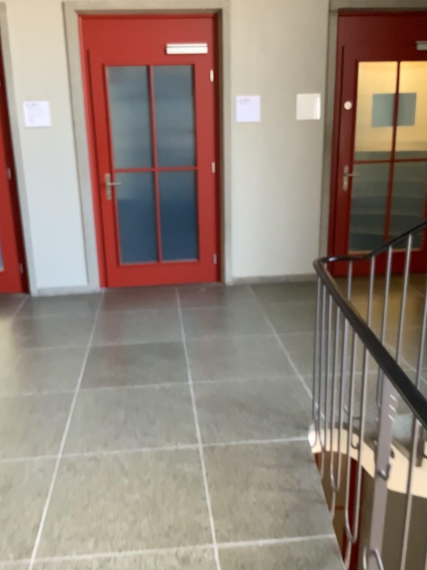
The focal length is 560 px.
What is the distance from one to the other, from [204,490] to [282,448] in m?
0.49

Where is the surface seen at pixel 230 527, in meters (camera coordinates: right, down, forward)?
(0.07, 0.96, 2.26)

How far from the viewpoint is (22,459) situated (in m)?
2.70

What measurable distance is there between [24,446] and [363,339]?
1844mm

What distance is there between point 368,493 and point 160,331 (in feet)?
8.75

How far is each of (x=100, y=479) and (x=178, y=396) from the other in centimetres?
83

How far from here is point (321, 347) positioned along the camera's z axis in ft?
7.77

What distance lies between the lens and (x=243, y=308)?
15.5 feet

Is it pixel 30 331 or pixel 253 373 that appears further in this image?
pixel 30 331

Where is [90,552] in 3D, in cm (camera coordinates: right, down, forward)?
(-47, 101, 214)

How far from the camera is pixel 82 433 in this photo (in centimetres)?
291

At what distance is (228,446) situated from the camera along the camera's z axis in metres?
2.79

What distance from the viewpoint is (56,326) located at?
439cm

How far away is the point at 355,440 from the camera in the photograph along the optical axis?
2.05m

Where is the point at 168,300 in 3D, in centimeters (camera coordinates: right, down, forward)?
(-40, 14, 497)

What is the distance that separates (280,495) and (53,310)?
115 inches

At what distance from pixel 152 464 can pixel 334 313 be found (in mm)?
1118

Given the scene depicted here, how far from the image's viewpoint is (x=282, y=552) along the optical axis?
6.96ft

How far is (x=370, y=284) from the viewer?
327 centimetres
